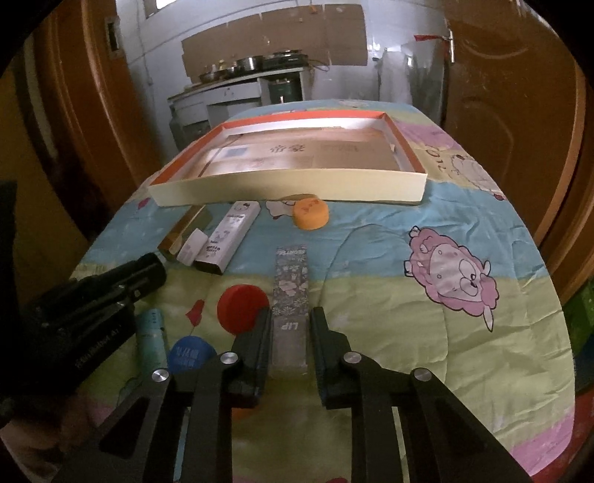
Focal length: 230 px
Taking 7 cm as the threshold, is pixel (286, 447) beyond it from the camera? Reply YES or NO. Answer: YES
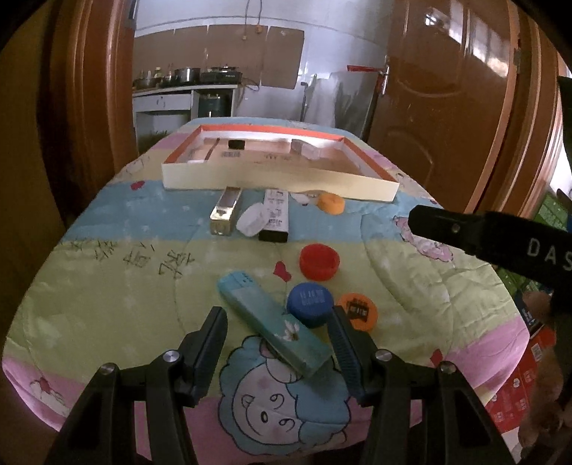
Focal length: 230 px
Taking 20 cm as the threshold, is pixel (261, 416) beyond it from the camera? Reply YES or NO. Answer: NO
